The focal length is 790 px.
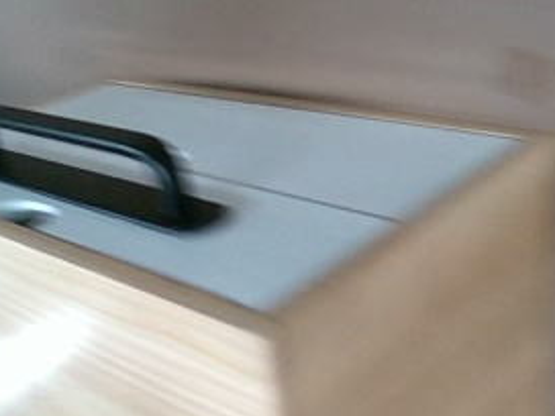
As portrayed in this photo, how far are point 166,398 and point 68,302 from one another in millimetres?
61

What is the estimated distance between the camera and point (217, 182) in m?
0.37

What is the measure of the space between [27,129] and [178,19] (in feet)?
0.57

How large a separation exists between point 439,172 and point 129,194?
5.39 inches

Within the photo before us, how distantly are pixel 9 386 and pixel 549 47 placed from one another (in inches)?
12.59

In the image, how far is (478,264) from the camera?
34.6 centimetres

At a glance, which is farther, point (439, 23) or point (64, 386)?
point (439, 23)

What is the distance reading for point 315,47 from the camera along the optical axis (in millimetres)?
457

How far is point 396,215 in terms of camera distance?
314 mm

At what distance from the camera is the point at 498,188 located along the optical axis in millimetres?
346

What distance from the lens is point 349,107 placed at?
455 millimetres

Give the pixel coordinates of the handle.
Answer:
[80,156]

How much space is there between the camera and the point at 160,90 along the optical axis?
539 millimetres

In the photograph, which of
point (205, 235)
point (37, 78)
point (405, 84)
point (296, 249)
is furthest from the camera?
point (37, 78)

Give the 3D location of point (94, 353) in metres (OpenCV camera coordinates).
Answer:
(-0.078, 0.062, 0.332)

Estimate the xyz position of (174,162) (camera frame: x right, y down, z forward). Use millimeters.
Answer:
(-43, -18, 332)

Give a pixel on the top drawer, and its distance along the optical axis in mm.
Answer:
(135, 247), 318 mm

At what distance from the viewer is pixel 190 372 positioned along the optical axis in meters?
0.28

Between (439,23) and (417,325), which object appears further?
(439,23)
